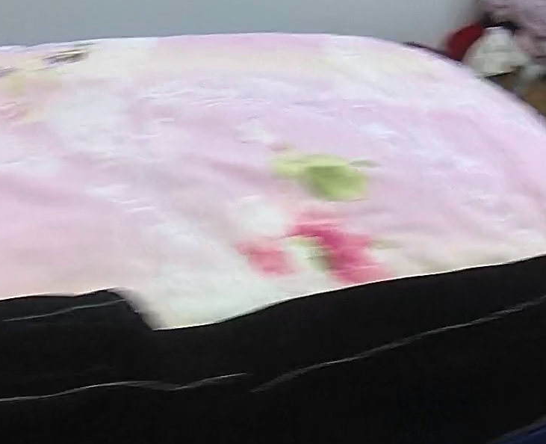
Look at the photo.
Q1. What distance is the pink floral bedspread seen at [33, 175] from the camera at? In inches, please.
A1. ~17.2 inches.

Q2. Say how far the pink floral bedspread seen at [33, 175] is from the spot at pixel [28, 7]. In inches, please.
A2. ~52.6 inches.

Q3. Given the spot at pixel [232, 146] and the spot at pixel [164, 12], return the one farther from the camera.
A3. The spot at pixel [164, 12].

